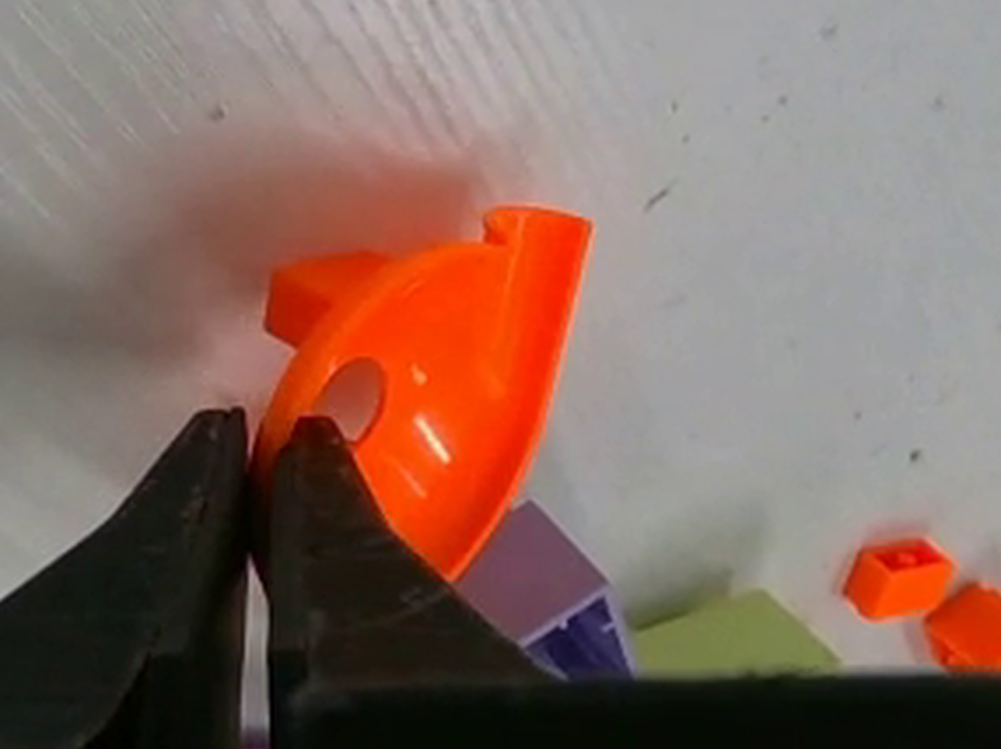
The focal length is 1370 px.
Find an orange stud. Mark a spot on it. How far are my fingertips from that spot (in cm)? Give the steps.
Where the fingertips would meet: pixel (257, 442), depth ≈ 14.9 cm
Orange stud: pixel (897, 579), depth ≈ 23.1 cm
Ahead = object depth − fingertip depth = 23.1 − 14.9 = 8.2 cm
Right of the fingertips ≈ 10.5 cm
Down from the fingertips ≈ 3.2 cm
Distance = √(ahead² + right² + down²) = √(8.2² + 10.5² + 3.2²) = 13.7 cm
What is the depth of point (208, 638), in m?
0.10
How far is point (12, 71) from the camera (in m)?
0.13
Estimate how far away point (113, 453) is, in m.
0.16
